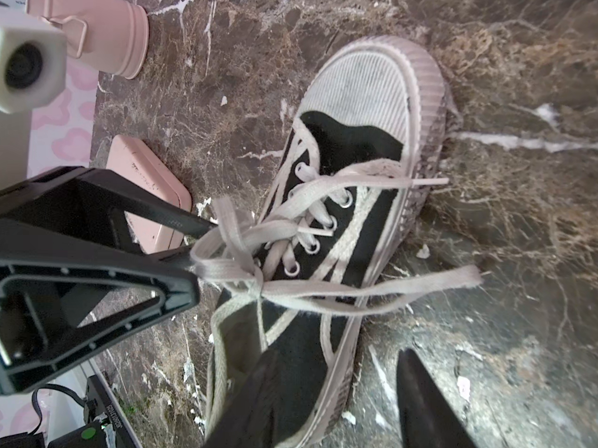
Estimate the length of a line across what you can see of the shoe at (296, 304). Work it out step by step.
True size ~ 20.3 cm
Edges: (206, 416), (444, 121)
Size in pixels = sqrt((444 - 206)**2 + (416 - 121)**2) = 379 px
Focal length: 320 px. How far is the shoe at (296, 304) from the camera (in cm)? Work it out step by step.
Depth = focal length * true size / size in pixels = 320 * 20.3 / 379 = 17.1 cm
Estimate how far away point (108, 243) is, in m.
0.174
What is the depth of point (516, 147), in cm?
15.6
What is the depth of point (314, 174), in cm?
17.0
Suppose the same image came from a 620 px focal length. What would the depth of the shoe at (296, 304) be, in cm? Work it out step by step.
Depth = focal length * true size / size in pixels = 620 * 20.3 / 379 = 33.2 cm
